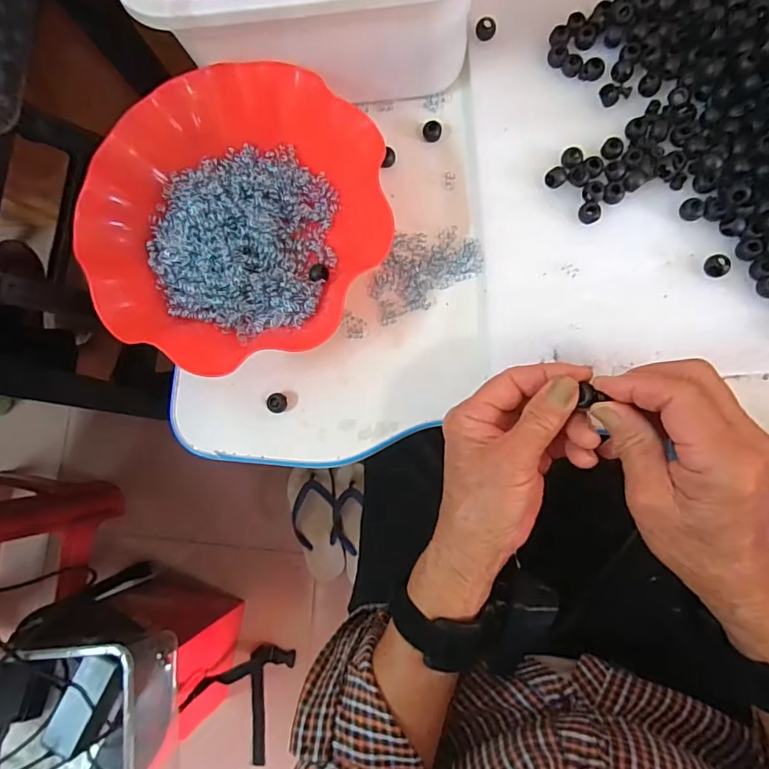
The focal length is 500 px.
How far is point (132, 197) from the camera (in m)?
0.346
